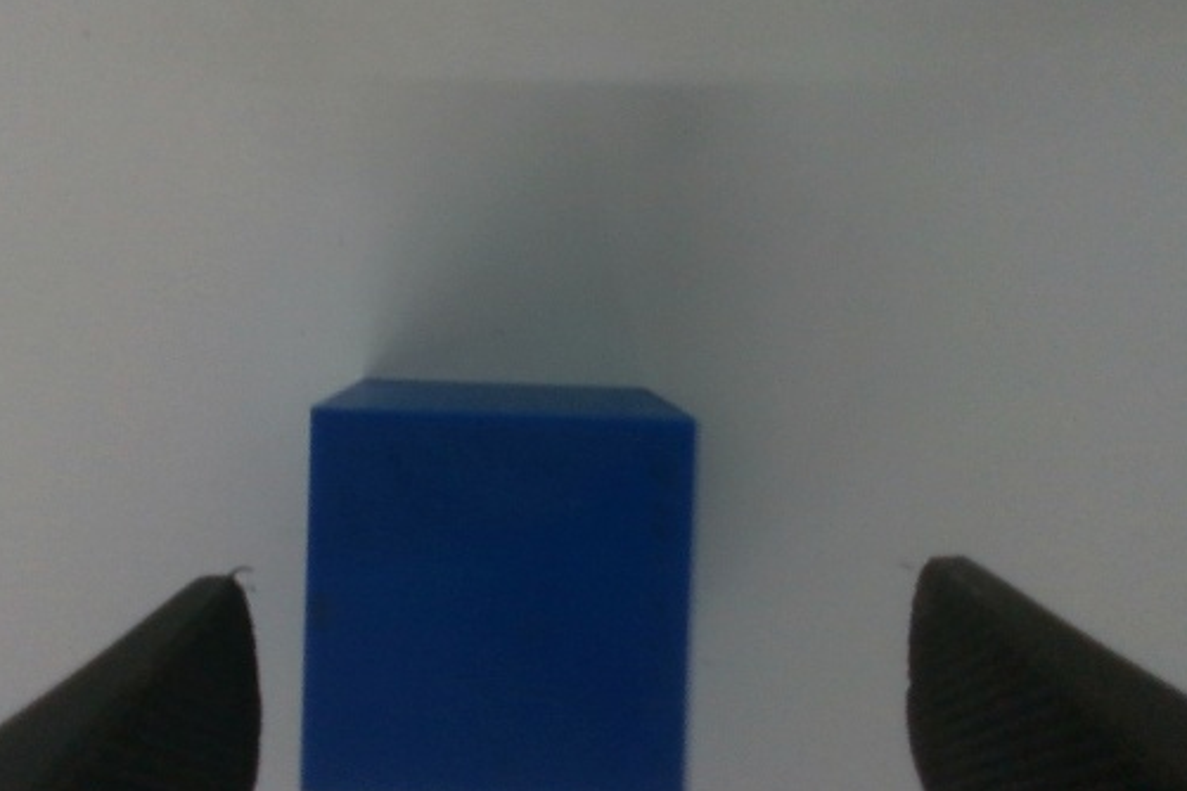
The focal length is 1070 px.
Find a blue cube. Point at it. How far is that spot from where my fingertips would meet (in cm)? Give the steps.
Where the fingertips would meet: pixel (590, 637), depth ≈ 11.9 cm
Blue cube: pixel (501, 588), depth ≈ 14.7 cm
Ahead = object depth − fingertip depth = 14.7 − 11.9 = 2.8 cm
Right of the fingertips ≈ -1.1 cm
Down from the fingertips ≈ 0.0 cm
Straight-line distance = √(ahead² + right² + down²) = √(2.8² + (-1.1)² + 0.0²) = 3.0 cm
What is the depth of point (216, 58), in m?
0.180
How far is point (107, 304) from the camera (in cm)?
18.2
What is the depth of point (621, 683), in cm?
15.0
